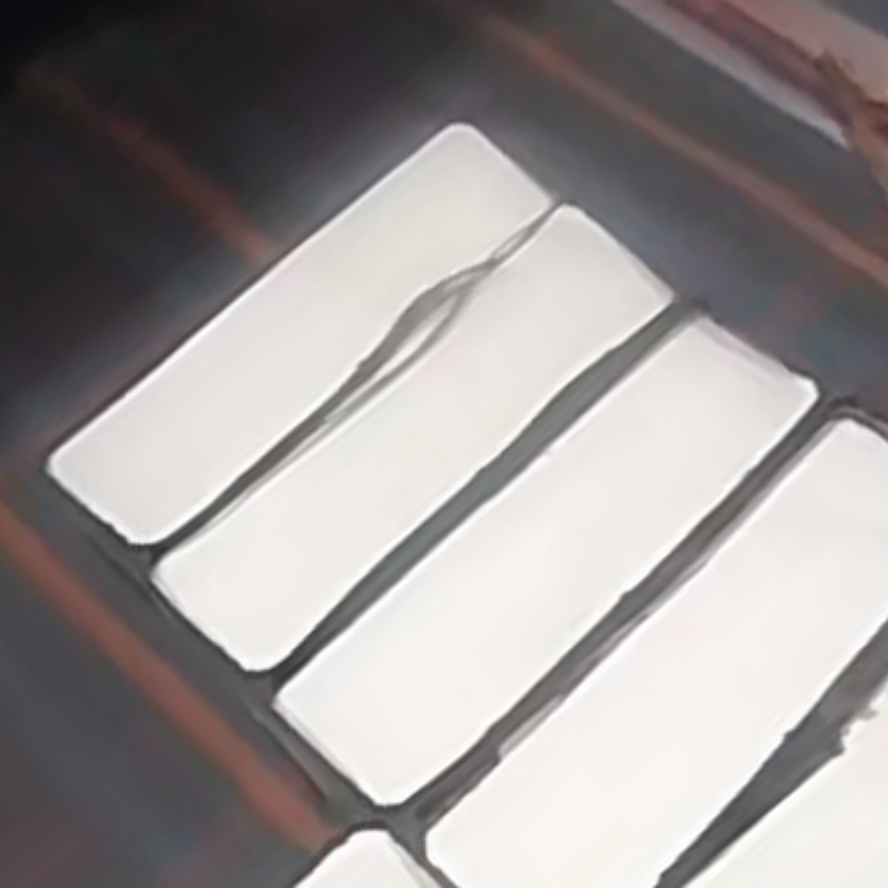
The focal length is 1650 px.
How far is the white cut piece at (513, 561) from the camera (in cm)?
52.0
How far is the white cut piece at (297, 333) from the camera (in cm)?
57.2
